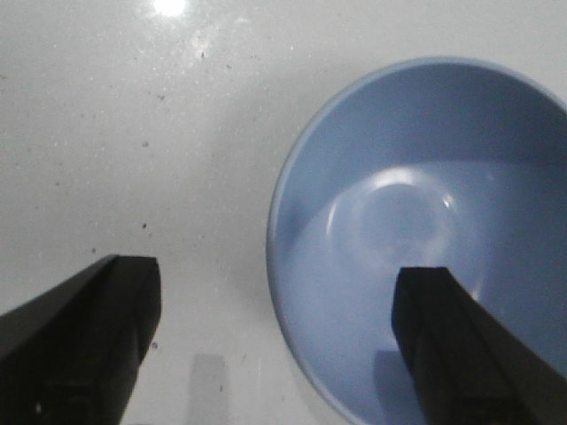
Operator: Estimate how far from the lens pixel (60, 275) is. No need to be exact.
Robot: Approximately 19 centimeters.
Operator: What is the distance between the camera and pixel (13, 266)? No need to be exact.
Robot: Approximately 19 centimeters.
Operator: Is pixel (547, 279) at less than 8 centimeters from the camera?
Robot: No.
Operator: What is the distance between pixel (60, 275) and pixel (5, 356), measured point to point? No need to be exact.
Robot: Approximately 14 centimeters.
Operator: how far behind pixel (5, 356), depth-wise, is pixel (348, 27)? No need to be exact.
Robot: Approximately 15 centimeters.
